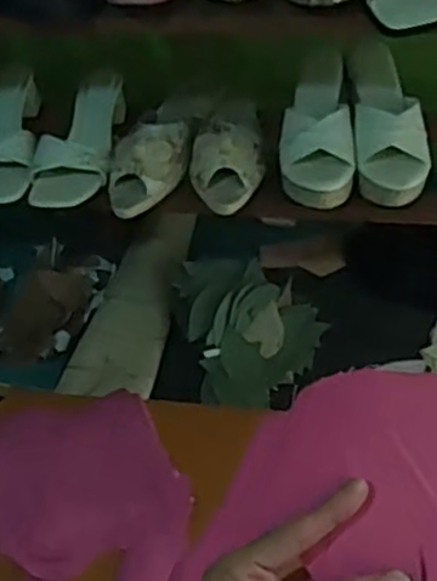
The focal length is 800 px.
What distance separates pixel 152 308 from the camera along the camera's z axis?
3.541 feet

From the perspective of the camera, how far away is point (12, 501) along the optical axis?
0.853 metres

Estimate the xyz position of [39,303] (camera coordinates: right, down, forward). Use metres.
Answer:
(-0.254, 0.019, 1.115)

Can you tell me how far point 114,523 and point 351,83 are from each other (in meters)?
0.584

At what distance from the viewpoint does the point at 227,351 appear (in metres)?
1.060

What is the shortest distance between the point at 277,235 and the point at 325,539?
2.845 ft

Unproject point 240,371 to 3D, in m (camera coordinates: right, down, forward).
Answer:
(0.029, 0.109, 1.053)

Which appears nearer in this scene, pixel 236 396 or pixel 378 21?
pixel 378 21

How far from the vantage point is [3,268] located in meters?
1.239

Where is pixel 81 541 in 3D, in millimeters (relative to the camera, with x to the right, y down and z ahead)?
(-144, 266, 818)

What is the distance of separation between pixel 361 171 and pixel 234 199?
14.3 centimetres

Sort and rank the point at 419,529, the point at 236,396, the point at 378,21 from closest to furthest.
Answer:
the point at 419,529
the point at 378,21
the point at 236,396

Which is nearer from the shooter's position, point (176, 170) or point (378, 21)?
point (378, 21)

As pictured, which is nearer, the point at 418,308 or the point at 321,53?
the point at 321,53

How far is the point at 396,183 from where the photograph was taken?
0.900 metres

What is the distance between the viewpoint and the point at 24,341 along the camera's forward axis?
1104 millimetres

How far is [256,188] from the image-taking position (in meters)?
0.946

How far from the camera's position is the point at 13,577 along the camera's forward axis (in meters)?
0.792

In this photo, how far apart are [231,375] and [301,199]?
26.0 cm

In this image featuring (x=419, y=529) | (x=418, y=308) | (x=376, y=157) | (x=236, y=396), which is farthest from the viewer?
(x=418, y=308)

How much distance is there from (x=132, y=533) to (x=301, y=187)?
426mm

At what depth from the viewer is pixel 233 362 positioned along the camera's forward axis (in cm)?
105.6

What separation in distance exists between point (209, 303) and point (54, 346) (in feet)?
0.762
